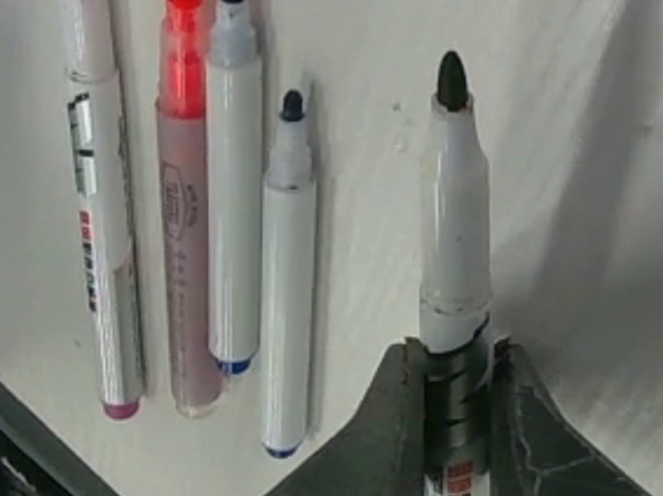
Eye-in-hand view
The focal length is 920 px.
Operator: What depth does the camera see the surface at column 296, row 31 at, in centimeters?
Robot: The surface at column 296, row 31 sits about 14.5cm away.
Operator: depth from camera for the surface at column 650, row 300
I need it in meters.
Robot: Somewhere near 0.123m.
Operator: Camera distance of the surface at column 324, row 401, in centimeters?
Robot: Around 19.0cm.
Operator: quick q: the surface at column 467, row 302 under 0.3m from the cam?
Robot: Yes
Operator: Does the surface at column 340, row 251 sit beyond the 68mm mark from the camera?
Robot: Yes
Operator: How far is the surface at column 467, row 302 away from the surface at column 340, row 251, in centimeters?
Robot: Around 4.6cm.
